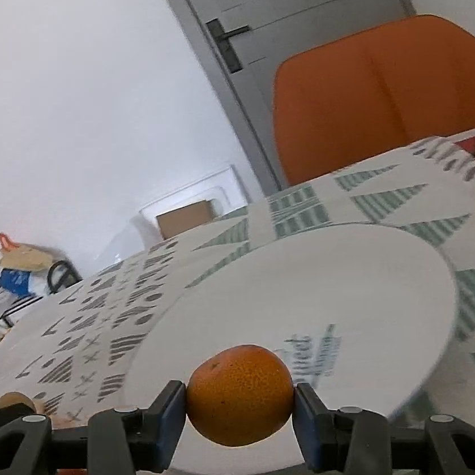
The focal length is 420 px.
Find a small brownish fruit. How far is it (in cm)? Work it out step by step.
Pixel: (240, 392)
Edges: (190, 421), (289, 372)
Span in the image = √((289 - 190)² + (421 - 372)²) = 110 px
Actual span ≈ 3.4 cm
Distance = focal length · actual span / span in the image = 420 · 3.4 / 110 = 13.0 cm
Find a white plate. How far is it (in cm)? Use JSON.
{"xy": [356, 305], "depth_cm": 26.7}
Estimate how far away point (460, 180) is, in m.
0.341
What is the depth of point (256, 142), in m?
1.659
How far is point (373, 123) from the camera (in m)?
0.702
